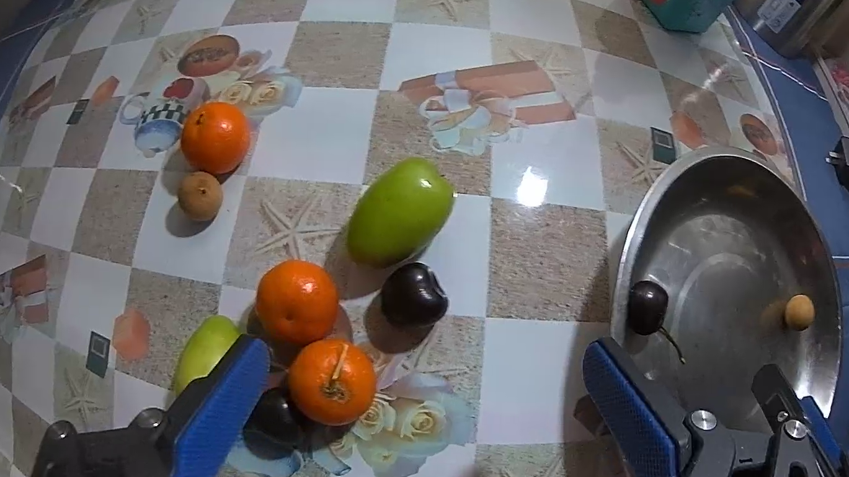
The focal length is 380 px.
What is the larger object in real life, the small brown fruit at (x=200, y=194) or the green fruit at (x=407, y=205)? The green fruit.
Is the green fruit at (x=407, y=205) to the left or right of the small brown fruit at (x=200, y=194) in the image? Right.
